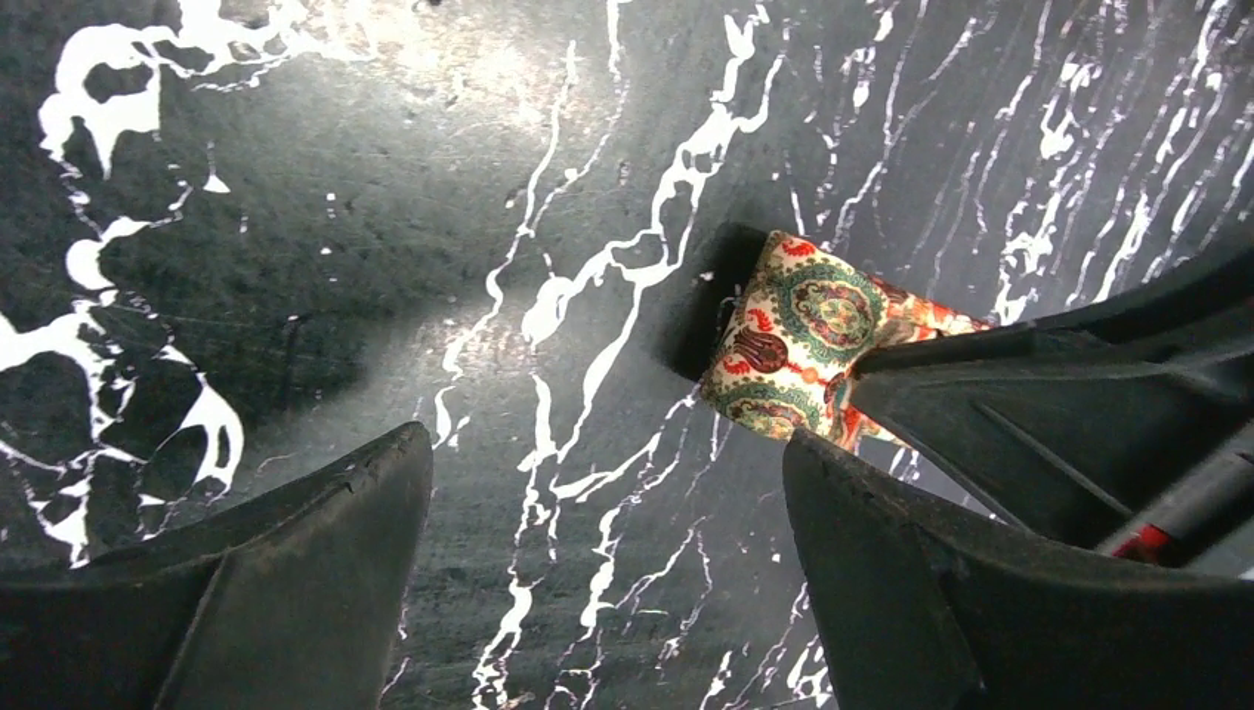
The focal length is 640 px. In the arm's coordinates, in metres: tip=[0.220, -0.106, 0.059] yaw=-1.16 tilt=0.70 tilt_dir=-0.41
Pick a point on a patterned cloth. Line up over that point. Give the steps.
Patterned cloth: pixel (821, 311)
Going straight down, the gripper lands at: (522, 365)
Gap right in the image: about 0.083 m
Gap up in the image: about 0.012 m
Image right, in the arm's axes = (cos(yaw), sin(yaw)) = (cos(-1.16), sin(-1.16)) = (0.399, -0.917)
Image up, in the arm's axes = (-sin(yaw), cos(yaw)) = (0.917, 0.399)
Move = gap right * image right + gap up * image up = 0.083 * (0.399, -0.917) + 0.012 * (0.917, 0.399) = (0.044, -0.071) m
Target = tip + move = (0.220, -0.106) + (0.044, -0.071) = (0.264, -0.177) m
Distance to move = sqrt(0.044^2 + (-0.071)^2) = 0.084 m
Lined up to begin with (within 0.02 m)? 0.084 >= 0.02, so no
